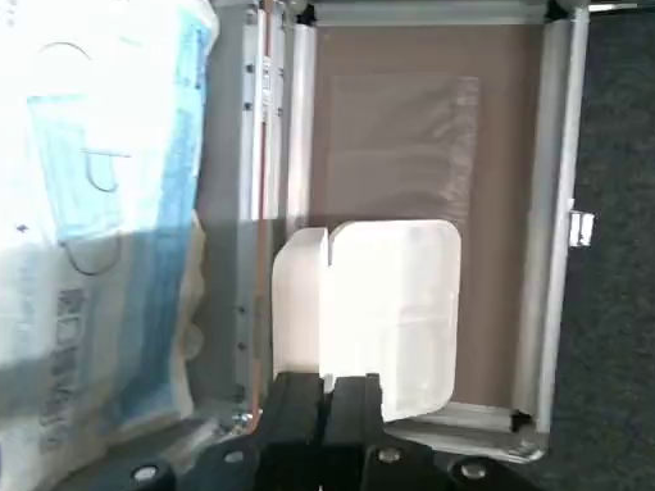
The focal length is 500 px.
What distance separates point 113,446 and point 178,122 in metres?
0.161

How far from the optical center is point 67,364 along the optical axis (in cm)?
21.3

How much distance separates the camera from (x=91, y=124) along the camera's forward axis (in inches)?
7.84

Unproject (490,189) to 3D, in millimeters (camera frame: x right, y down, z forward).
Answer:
(90, -31, 269)

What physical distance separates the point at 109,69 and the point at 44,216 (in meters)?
0.063

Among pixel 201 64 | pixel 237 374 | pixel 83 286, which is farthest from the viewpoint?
pixel 237 374

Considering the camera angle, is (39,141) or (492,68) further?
(492,68)

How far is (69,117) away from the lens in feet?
0.626

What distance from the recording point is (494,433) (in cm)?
27.3

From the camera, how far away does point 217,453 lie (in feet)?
0.345

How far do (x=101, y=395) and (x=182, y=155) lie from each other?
119 mm

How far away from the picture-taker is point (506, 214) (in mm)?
266

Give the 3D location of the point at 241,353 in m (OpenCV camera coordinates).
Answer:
(-0.049, 0.062, 0.288)

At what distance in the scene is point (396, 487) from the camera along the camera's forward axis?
0.092 metres

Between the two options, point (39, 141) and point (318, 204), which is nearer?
point (39, 141)

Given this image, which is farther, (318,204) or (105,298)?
(318,204)

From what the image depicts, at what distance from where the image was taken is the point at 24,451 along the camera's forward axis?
0.201 metres

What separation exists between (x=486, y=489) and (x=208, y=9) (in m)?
0.250

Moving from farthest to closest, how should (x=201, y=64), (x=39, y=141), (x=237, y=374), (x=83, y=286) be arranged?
(x=237, y=374) > (x=201, y=64) > (x=83, y=286) > (x=39, y=141)

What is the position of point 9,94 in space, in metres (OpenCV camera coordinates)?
(-0.106, -0.051, 0.171)

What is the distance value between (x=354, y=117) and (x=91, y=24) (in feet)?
0.482

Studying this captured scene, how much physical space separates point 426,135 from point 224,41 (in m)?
0.121

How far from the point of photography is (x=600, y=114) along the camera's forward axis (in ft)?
2.176
